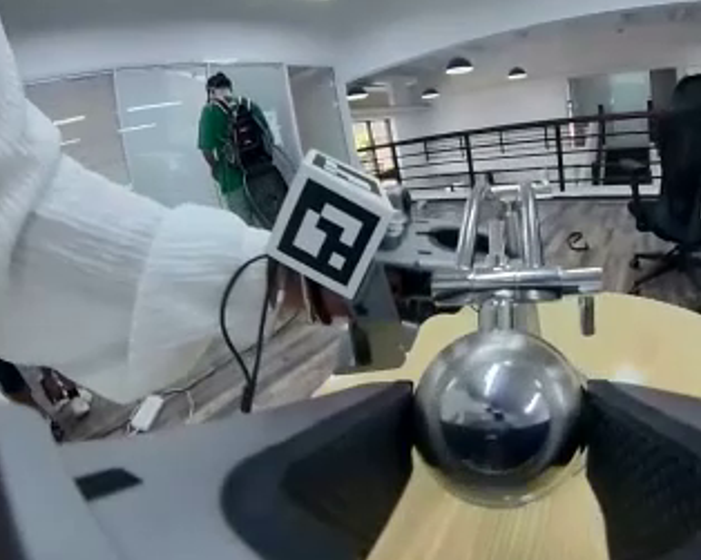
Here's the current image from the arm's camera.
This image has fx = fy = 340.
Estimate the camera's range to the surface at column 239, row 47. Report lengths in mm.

4058

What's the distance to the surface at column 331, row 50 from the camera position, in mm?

4824

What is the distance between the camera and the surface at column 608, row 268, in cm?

169.4

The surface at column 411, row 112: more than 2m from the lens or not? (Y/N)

Y

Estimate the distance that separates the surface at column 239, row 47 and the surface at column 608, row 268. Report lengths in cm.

492.6

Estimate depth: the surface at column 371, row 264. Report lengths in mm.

216

